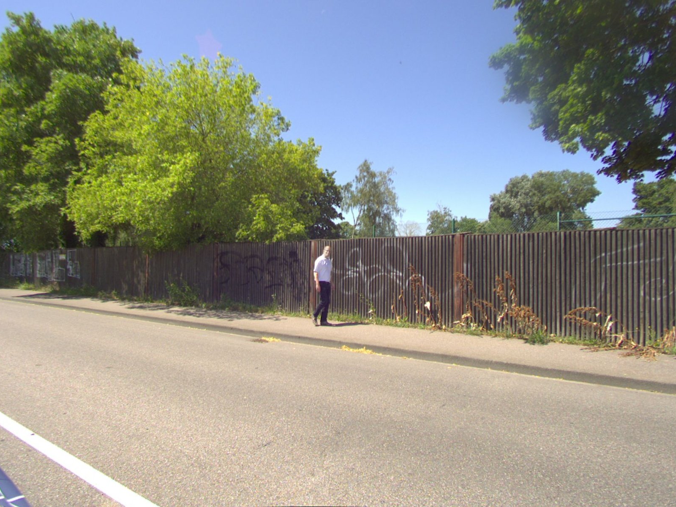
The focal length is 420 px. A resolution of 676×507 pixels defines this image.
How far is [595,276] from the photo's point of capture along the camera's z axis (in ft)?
26.3

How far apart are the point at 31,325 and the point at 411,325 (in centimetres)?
948

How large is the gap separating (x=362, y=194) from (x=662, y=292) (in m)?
67.9

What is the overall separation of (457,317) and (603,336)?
2628 mm

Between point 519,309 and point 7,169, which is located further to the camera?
point 7,169

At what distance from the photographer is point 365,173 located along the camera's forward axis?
76145mm

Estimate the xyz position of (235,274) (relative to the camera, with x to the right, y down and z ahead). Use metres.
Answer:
(-3.26, 0.64, 13.20)

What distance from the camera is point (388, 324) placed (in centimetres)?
989

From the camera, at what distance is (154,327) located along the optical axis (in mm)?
10531

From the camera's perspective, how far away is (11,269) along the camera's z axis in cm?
2453

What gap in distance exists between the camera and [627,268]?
7807mm

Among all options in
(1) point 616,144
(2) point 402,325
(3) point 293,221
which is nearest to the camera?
(2) point 402,325

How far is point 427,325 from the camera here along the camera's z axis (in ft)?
31.7

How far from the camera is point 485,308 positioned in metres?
8.46

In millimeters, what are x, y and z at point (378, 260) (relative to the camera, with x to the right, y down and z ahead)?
(997, 154, 10423)

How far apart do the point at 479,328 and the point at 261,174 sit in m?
9.58

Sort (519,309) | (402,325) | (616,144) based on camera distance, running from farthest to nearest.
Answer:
(616,144), (402,325), (519,309)

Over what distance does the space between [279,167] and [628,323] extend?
9610 millimetres

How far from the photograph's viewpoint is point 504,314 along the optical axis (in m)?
8.40

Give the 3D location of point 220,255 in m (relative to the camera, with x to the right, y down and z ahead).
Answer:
(-3.83, 0.06, 13.55)

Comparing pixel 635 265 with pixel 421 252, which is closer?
pixel 635 265

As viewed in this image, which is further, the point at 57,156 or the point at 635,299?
the point at 57,156

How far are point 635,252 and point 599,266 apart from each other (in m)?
0.59
